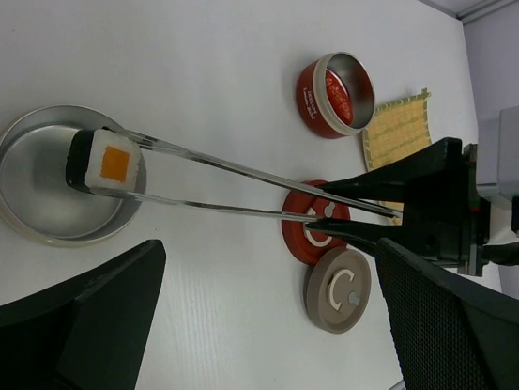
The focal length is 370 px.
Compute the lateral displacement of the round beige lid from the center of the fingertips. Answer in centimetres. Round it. Right by 10 cm
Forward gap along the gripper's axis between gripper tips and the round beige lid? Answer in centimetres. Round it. 15 cm
